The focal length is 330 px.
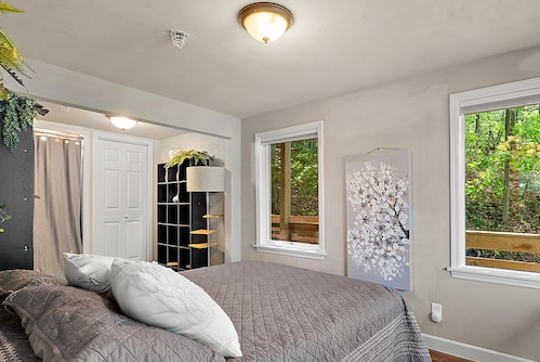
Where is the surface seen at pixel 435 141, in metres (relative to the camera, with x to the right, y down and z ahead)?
(1.44, -0.34, 2.79)

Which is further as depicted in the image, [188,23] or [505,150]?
[505,150]

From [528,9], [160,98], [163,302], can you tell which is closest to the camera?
[163,302]

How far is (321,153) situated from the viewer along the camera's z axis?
3585 millimetres

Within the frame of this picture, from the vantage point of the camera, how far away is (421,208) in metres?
2.83

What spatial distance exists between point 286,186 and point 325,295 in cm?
225

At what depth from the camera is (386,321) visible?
73.9 inches

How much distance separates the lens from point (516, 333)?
232 cm

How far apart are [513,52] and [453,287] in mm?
1906

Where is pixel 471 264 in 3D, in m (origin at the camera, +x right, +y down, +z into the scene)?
(1.72, 0.72, 2.65)

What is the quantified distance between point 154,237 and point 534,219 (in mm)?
5297

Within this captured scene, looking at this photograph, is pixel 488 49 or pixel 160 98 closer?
pixel 488 49

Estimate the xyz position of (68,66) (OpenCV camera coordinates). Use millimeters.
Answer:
(-1654, -931, 2827)

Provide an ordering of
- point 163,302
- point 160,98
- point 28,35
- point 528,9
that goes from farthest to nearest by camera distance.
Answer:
point 160,98 > point 28,35 > point 528,9 > point 163,302

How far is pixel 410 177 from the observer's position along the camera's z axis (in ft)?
9.50

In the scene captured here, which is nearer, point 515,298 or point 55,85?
point 515,298

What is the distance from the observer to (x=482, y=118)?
2.71 meters

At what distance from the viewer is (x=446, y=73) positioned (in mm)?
2765

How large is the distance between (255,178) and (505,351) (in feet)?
10.1

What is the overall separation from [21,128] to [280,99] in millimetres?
2398

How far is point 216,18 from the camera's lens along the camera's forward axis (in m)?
2.09

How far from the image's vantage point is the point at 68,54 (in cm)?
261

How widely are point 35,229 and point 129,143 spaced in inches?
74.0
